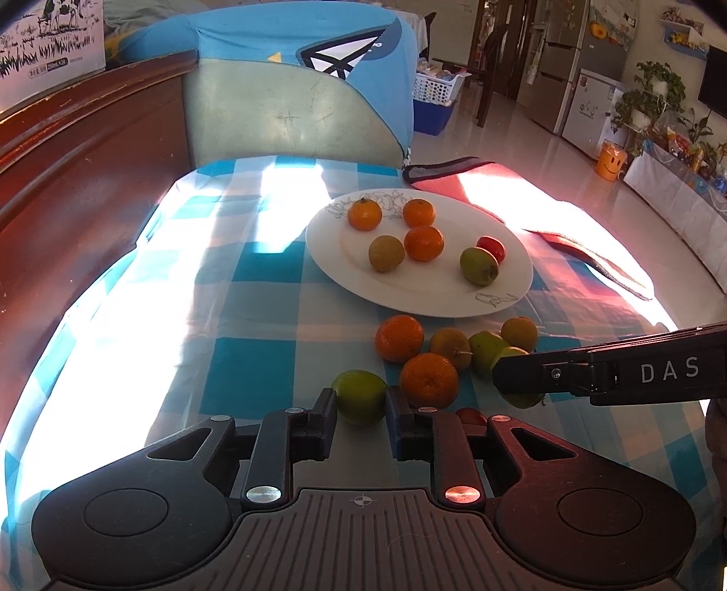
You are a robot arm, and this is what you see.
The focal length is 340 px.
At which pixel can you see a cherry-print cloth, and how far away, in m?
Not in frame.
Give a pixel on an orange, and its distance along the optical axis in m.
[430, 379], 0.178 m
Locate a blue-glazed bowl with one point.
Not in the image.
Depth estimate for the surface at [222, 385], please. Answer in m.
0.190 m.
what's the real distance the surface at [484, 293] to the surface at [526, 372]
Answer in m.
0.116 m.
